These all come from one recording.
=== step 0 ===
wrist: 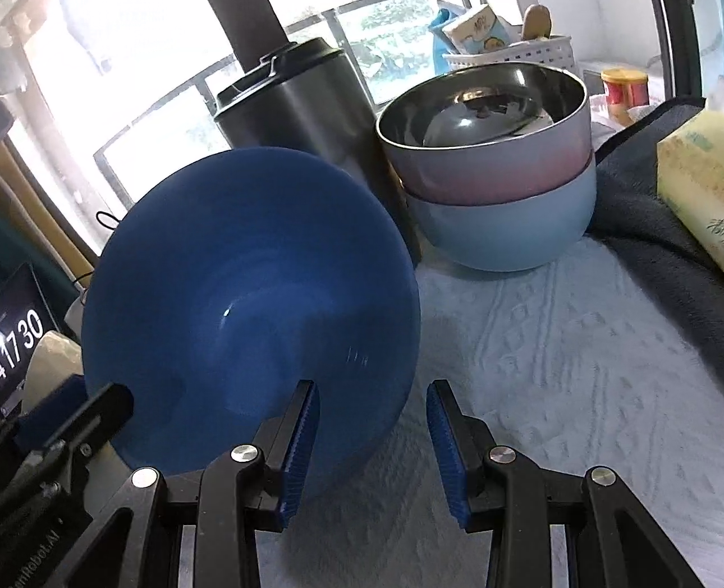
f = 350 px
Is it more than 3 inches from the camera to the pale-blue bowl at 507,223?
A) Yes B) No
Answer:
A
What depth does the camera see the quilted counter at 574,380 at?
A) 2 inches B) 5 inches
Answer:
B
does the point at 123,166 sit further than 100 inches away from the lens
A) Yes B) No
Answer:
B
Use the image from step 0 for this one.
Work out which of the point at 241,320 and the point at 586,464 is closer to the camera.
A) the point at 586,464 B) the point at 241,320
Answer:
A
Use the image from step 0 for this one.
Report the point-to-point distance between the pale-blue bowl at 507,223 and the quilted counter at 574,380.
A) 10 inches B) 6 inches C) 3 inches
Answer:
C
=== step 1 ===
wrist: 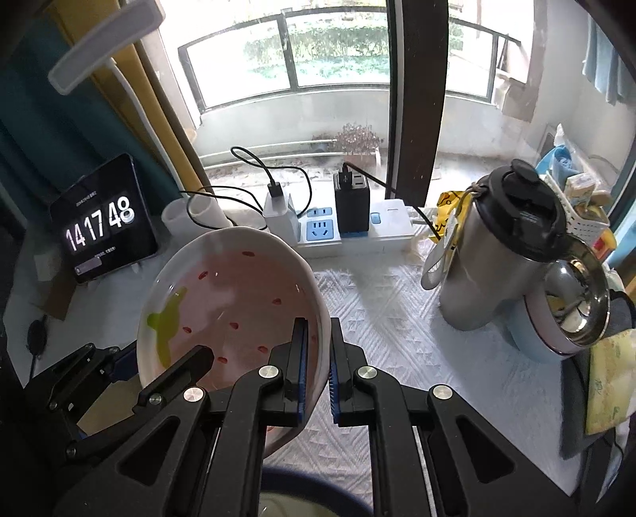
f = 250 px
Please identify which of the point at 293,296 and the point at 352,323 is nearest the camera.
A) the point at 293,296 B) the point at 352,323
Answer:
A
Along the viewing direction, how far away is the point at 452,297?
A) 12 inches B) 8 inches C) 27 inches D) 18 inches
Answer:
B
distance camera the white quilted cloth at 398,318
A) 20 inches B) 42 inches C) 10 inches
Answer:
C
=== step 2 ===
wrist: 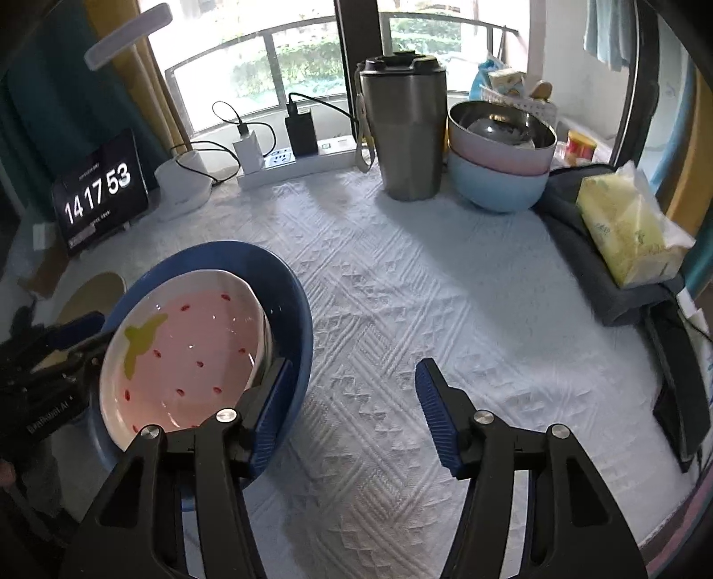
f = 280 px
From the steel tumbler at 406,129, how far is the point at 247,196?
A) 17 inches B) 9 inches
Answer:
B
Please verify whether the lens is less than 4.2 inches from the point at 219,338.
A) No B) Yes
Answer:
A
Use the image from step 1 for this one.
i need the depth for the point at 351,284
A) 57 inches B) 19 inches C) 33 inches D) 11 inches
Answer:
D
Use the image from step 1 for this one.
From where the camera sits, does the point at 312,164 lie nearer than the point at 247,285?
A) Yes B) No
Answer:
B
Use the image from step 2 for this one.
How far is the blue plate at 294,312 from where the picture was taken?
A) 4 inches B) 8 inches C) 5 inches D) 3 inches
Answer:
C
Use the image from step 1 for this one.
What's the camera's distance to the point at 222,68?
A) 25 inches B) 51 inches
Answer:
B
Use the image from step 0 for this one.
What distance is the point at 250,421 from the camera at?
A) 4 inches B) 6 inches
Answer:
B
